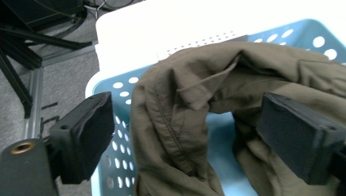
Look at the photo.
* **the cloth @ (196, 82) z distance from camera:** 8.2 cm
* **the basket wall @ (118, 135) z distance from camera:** 17.2 cm
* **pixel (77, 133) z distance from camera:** 6.4 cm
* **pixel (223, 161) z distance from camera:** 18.6 cm
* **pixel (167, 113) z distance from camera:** 10.3 cm
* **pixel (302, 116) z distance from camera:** 6.9 cm
